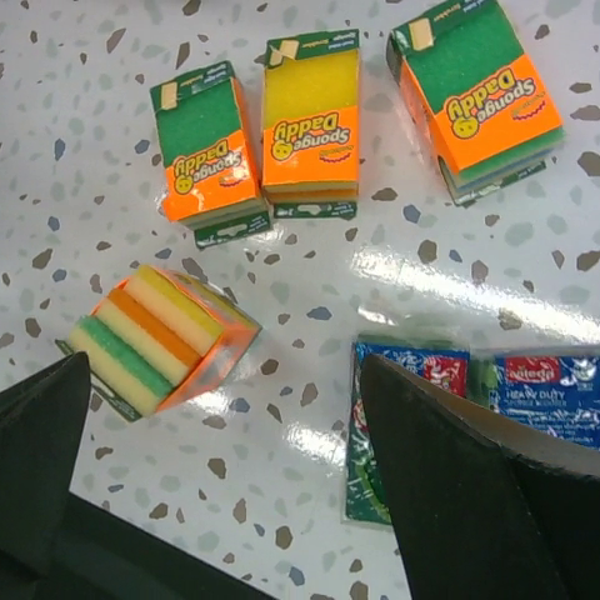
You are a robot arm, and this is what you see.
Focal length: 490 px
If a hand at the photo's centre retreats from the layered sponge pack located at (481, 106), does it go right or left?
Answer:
Left.
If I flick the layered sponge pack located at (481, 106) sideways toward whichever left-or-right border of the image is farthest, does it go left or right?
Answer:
Left.
